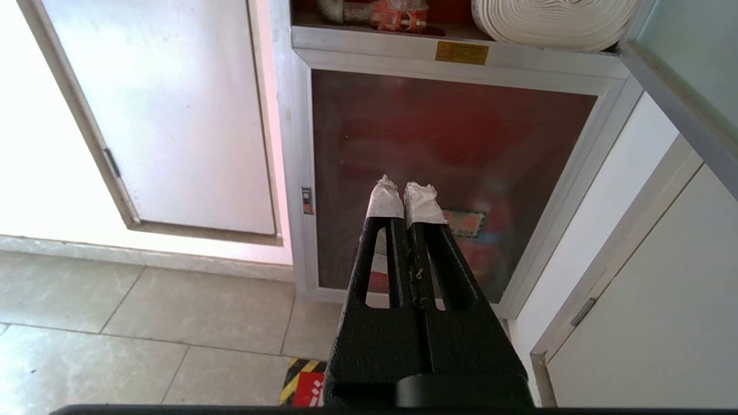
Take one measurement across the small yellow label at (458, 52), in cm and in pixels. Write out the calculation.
Physical span ≈ 9.3 cm
Opposite edges: (436, 50), (486, 55)
Span in the image = √((486 − 436)² + (55 − 50)²) = 50 px
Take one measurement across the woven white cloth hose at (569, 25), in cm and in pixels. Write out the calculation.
Physical span ≈ 26.0 cm
Opposite edges: (477, 25), (624, 25)
Span in the image = 624 − 477 = 147 px
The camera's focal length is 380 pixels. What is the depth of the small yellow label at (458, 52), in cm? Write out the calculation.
Distance from the camera = focal length × physical span / span in the image = 380 × 9.3 / 50 = 70.7 cm
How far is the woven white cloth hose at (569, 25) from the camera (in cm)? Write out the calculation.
Distance from the camera = focal length × physical span / span in the image = 380 × 26.0 / 147 = 67.2 cm
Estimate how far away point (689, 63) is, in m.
0.550
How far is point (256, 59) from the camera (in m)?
0.955
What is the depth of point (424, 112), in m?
0.779
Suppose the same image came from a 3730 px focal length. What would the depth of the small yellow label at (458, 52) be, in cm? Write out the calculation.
Distance from the camera = focal length × physical span / span in the image = 3730 × 9.3 / 50 = 693.8 cm
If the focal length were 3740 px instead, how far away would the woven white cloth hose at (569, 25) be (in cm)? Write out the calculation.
Distance from the camera = focal length × physical span / span in the image = 3740 × 26.0 / 147 = 661.5 cm
